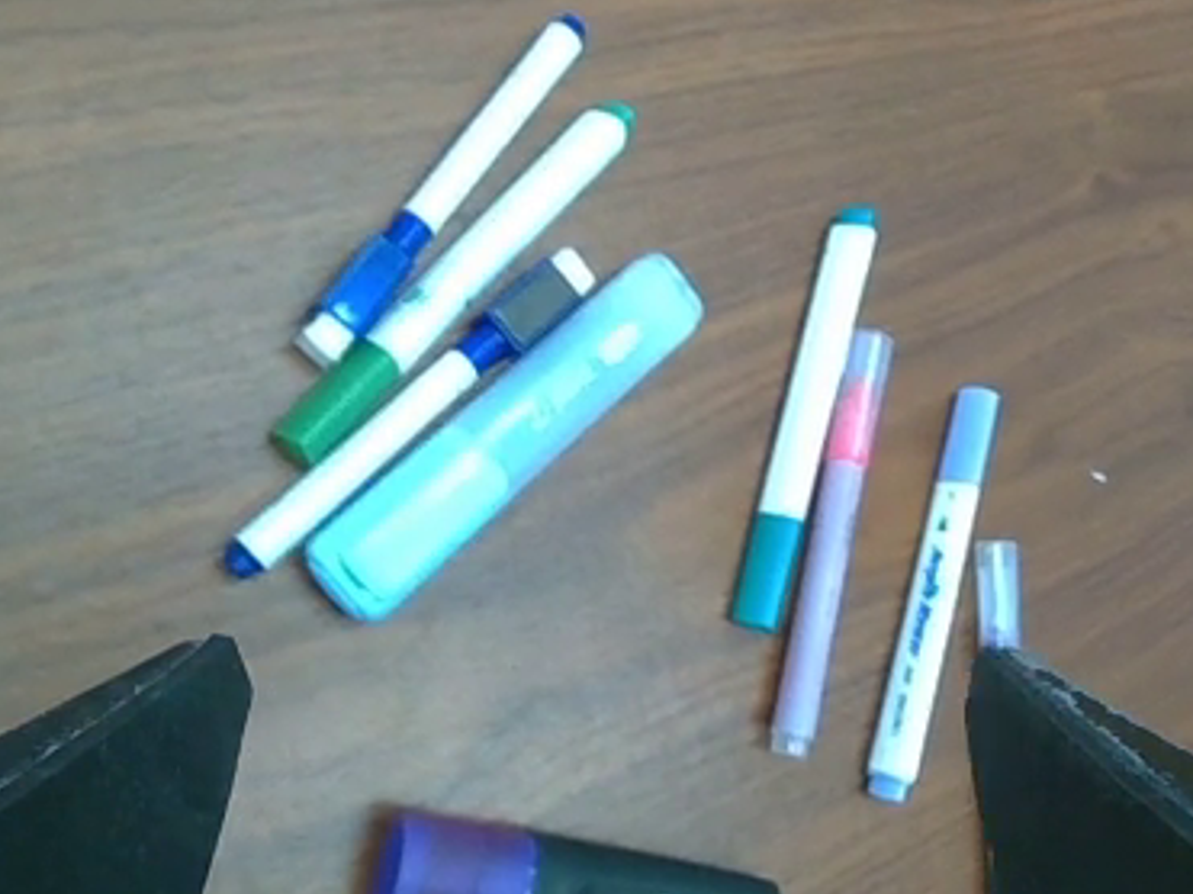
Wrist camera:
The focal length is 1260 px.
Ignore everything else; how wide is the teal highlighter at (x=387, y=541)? around 2.3 centimetres
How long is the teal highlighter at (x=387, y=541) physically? around 11.9 centimetres
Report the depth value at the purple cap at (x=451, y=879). around 27.4 centimetres
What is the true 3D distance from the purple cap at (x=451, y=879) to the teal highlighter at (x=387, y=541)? around 7.5 centimetres
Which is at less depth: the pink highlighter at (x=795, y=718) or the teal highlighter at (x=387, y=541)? the teal highlighter
